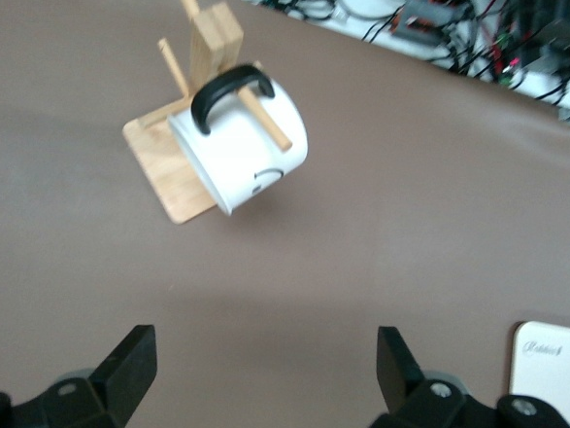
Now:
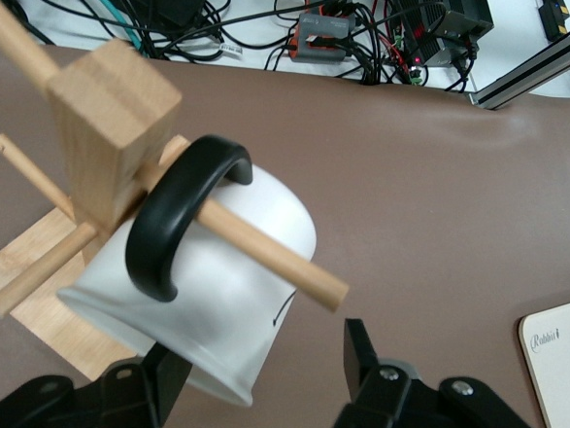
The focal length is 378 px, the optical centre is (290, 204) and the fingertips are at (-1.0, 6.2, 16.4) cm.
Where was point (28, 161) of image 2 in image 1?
[175, 59]
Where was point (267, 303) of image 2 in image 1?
[255, 159]
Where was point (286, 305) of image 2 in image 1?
[271, 174]
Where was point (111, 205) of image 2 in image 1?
[204, 82]
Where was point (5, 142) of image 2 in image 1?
[164, 44]
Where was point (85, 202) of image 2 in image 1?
[195, 82]
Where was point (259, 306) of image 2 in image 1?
[250, 157]
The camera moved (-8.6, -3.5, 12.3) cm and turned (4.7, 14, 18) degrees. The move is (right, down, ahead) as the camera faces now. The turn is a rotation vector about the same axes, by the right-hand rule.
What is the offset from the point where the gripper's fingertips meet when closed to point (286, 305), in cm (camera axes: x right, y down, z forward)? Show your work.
Same point in image 1: (271, 174)
Lens distortion: small
Corrected for the turn = (271, 174) rotated by (-4.7, -14, -18) degrees = (173, 227)
Shift in x = 173 - 286 = -113 px
Pixels from centre = 173 - 290 = -117 px
Depth = (focal length * move right - pixels from centre * move ahead) / shift = (378 * (-8.6) - (-117) * 12.3) / (-113) = (-3250.8 - (-1439.1)) / (-113) = -1811.7 / (-113) = 16.0 cm
Right of the camera = (x - centre x) * depth / focal length = (286 - 290) * 16.0 / 378 = -0.2 cm
Down from the camera = (y - centre y) * depth / focal length = (305 - 204) * 16.0 / 378 = 4.3 cm
From the fingertips = (right, down, depth) - fingertips = (-0.2, 4.3, 16.0) - (-1.0, 6.2, 16.4) = (0.8, -1.9, -0.4) cm
If I closed now, would that point be between the fingertips? no
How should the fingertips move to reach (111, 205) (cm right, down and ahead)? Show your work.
Same point in image 1: (204, 82)
Lens distortion: small
Corrected for the turn = (204, 82) rotated by (-4.7, -14, -18) degrees = (70, 154)
Shift in y = 154 - 205 = -51 px
Pixels from centre = 154 - 204 = -50 px
Depth = (focal length * move down - pixels from centre * move ahead) / shift = (378 * (-3.5) - (-50) * 12.3) / (-51) = (-1323 - (-615)) / (-51) = -708 / (-51) = 13.9 cm
Right of the camera = (x - centre x) * depth / focal length = (111 - 290) * 13.9 / 378 = -6.6 cm
Down from the camera = (y - centre y) * depth / focal length = (205 - 204) * 13.9 / 378 = 0.0 cm
From the fingertips = (right, down, depth) - fingertips = (-6.6, 0.0, 13.9) - (-1.0, 6.2, 16.4) = (-5.6, -6.2, -2.5) cm
If I closed now, would that point be between the fingertips? no
